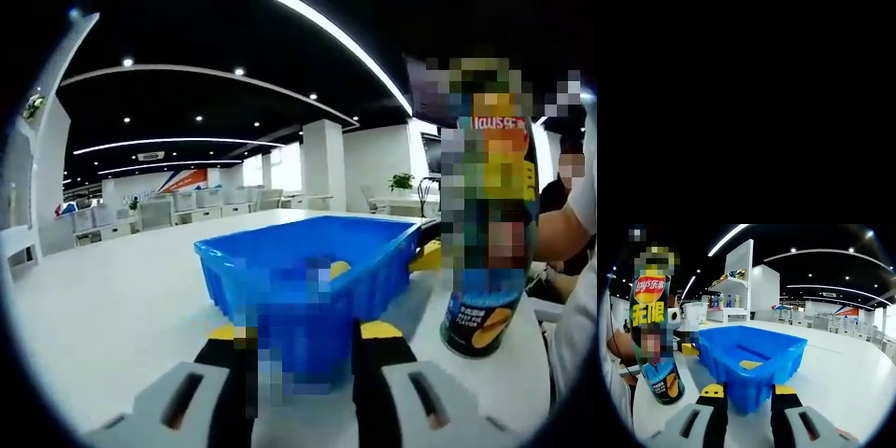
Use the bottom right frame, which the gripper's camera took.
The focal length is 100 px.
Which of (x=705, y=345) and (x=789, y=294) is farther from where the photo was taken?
(x=789, y=294)

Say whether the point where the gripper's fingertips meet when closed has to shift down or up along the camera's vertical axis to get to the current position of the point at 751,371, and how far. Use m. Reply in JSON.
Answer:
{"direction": "up", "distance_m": 0.025}

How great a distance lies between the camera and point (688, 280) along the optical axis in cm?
350.4

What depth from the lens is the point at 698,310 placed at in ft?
3.117

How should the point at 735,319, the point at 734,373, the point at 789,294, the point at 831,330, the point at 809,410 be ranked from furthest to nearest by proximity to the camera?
the point at 789,294
the point at 831,330
the point at 735,319
the point at 734,373
the point at 809,410

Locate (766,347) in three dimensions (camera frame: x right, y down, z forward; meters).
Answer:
(0.038, 0.027, 0.238)

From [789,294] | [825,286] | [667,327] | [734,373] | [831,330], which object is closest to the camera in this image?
[734,373]

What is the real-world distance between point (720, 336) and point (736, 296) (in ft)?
3.426

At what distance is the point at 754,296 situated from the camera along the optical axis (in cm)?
284.9

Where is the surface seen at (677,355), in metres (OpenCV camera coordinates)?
(-0.228, 0.061, 0.236)

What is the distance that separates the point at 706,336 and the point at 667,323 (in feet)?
0.413

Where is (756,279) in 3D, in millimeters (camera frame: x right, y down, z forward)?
(146, -1799, 2729)

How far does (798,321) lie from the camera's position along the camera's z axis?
2193 mm

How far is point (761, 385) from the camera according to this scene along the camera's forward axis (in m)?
0.088

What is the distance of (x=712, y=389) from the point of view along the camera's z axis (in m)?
0.079

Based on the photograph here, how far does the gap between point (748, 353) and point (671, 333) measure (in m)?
0.231

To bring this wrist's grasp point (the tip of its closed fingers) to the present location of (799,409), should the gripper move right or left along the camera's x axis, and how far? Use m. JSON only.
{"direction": "right", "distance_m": 0.023}

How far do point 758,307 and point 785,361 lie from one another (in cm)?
287.1

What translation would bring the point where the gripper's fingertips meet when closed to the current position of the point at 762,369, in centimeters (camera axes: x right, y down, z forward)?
(-0.1, -2.6, -4.3)

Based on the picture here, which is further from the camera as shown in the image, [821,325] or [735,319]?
[821,325]

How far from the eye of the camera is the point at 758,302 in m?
2.808

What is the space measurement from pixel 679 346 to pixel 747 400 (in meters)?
0.210

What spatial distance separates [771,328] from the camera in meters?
0.752

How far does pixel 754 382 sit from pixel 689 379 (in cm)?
15.2

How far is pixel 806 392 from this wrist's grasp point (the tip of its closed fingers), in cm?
9.5

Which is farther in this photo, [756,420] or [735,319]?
[735,319]

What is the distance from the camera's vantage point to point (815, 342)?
40.8 cm
